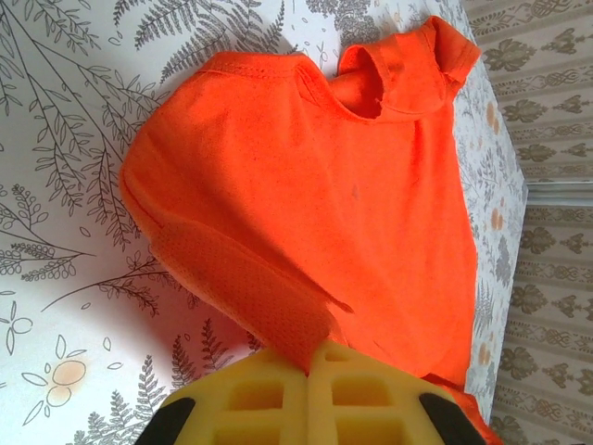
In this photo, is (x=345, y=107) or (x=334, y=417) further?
(x=345, y=107)

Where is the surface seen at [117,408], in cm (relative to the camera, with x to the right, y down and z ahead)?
(-9.0, 9.1, 17.6)

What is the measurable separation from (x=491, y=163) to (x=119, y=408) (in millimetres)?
622

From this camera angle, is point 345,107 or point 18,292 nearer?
point 18,292

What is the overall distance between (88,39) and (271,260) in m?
0.141

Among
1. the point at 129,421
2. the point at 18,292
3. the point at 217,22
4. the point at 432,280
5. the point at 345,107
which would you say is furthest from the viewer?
the point at 432,280

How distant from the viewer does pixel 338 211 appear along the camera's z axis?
0.261m

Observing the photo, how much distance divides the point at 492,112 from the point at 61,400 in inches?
25.89

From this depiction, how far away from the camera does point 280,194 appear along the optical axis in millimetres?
220

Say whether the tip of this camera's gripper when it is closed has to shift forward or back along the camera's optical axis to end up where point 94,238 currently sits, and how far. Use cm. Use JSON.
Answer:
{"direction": "forward", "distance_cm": 7.1}

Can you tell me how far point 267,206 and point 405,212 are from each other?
183 mm

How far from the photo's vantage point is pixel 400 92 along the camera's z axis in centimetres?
31.0

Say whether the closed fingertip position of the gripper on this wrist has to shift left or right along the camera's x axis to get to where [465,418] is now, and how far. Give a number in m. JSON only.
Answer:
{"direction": "right", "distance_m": 0.025}

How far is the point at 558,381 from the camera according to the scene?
0.693m

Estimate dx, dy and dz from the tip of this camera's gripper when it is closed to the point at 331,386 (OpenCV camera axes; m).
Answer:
(0.004, -0.003, -0.025)

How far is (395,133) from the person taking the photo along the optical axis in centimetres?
32.9

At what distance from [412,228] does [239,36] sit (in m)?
0.237

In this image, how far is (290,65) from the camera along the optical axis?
0.217 m

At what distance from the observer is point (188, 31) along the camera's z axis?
0.628ft

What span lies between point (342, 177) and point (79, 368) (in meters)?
0.200

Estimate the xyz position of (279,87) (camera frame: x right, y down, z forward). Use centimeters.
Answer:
(-1.2, -8.1, 21.7)

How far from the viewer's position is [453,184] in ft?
1.333

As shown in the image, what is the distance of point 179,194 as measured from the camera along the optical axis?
16.6 centimetres

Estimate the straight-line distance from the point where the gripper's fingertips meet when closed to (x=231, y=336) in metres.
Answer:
0.143

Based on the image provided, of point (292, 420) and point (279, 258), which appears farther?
point (279, 258)

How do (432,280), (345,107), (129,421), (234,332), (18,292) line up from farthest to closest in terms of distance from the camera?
1. (432,280)
2. (345,107)
3. (234,332)
4. (129,421)
5. (18,292)

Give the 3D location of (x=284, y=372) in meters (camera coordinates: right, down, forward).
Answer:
(-0.003, 0.030, 0.073)
